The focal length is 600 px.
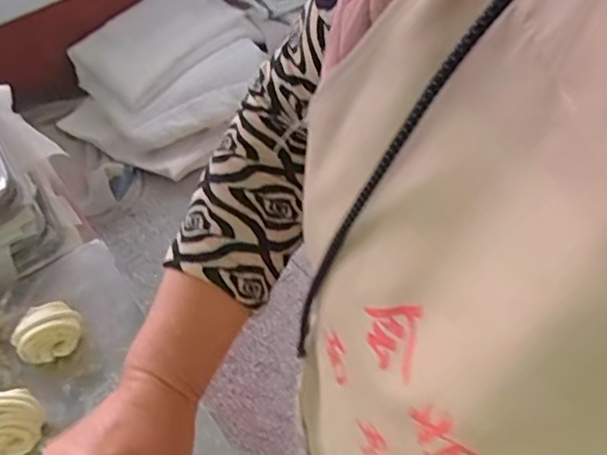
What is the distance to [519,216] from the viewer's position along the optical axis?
7.25 inches

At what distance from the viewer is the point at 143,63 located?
1892 millimetres

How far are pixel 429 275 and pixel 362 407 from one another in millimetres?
92

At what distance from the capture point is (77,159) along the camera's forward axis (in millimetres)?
1907

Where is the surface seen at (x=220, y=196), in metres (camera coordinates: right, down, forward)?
(-0.057, -0.021, 0.416)

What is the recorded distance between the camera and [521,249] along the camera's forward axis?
0.18 metres

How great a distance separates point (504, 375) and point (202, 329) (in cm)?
24.5

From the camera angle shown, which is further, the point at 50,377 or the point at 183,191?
the point at 183,191

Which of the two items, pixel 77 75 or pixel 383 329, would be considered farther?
pixel 77 75

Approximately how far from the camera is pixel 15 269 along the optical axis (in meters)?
0.79

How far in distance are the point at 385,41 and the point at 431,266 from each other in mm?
89

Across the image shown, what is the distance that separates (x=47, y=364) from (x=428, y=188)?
62.0 cm

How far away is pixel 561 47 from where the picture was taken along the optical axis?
177mm

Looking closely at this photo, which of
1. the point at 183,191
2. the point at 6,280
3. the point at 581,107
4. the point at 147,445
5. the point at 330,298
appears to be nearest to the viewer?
the point at 581,107

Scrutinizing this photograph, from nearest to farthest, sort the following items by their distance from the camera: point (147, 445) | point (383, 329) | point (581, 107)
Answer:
point (581, 107) < point (383, 329) < point (147, 445)

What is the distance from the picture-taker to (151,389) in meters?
0.37

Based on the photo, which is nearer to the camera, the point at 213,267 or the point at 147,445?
the point at 147,445

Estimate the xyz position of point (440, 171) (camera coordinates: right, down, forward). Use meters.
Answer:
(0.051, -0.021, 0.227)

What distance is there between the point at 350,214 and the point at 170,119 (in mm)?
1686

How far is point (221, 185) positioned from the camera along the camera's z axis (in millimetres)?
413

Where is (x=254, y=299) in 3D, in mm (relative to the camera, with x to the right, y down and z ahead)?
(-34, 49, 413)

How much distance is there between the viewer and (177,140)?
1847 mm

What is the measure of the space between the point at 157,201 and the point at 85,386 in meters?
1.22
